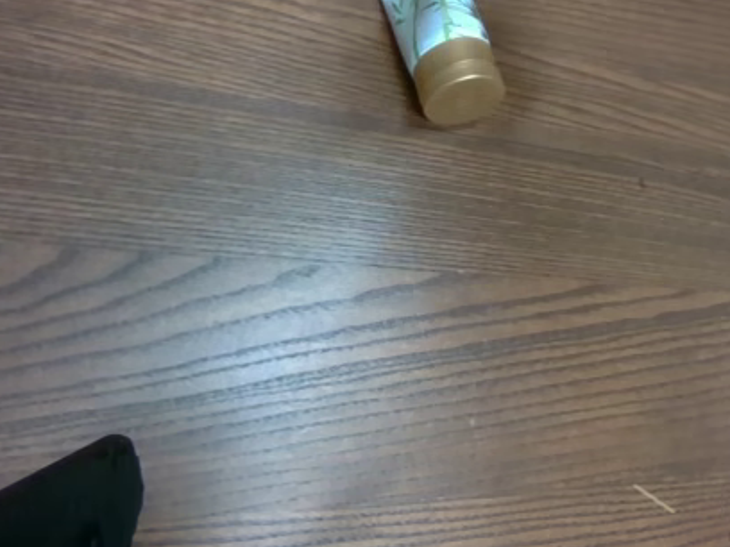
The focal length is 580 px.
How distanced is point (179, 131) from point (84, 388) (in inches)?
5.10

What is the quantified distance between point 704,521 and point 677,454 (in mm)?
43

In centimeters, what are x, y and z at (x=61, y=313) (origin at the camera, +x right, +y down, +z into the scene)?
(-13.1, 1.7, 27.1)

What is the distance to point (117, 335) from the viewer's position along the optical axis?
10.82 inches

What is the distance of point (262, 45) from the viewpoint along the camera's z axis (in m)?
0.327

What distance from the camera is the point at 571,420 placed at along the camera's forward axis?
0.325m

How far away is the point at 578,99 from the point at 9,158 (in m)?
0.330

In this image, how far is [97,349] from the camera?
0.271 metres

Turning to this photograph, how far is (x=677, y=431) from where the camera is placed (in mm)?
343

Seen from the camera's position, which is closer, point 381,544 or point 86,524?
point 86,524

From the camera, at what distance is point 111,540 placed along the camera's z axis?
9.5 cm

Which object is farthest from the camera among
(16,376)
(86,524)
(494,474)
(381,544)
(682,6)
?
(682,6)

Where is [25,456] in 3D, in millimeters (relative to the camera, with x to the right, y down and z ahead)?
(-137, 75, 256)

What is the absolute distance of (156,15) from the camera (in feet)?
1.033

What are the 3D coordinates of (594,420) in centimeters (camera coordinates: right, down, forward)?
(13.6, 8.7, 32.9)

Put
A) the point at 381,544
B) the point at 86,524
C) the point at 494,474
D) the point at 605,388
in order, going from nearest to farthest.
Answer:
1. the point at 86,524
2. the point at 381,544
3. the point at 494,474
4. the point at 605,388

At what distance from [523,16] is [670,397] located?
0.272 meters

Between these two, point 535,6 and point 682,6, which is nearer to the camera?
point 535,6

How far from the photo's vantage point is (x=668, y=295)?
1.198ft

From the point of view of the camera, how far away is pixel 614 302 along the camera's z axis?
35.2cm

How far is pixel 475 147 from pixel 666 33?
21.4 centimetres

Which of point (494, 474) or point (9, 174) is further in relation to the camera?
point (494, 474)

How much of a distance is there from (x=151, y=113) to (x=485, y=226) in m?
0.188
